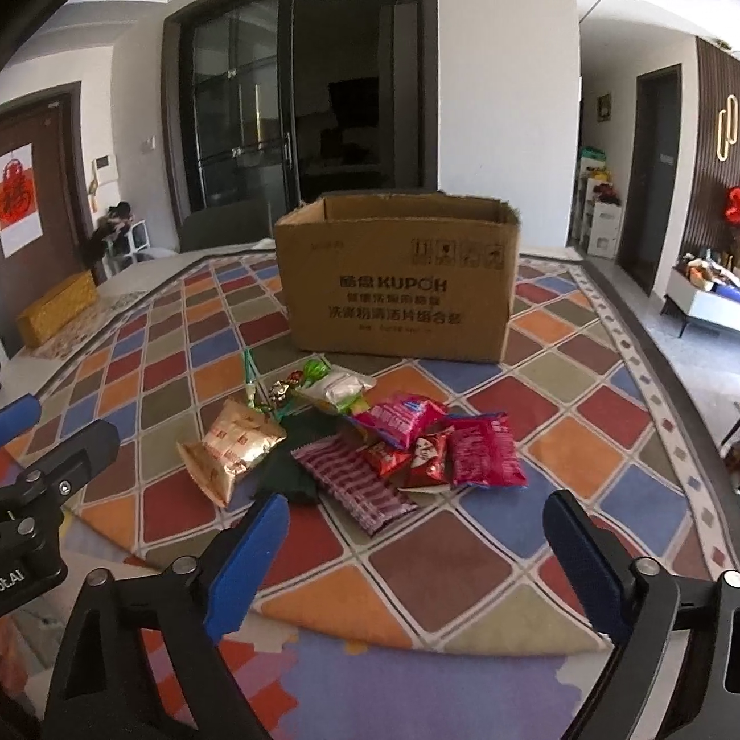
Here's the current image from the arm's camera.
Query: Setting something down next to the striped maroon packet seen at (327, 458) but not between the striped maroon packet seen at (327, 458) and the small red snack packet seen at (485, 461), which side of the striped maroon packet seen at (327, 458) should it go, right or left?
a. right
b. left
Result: b. left
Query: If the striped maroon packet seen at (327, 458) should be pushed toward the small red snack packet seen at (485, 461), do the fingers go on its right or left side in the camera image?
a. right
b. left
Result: b. left
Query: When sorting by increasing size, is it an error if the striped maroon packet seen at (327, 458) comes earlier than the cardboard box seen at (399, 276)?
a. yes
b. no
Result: b. no
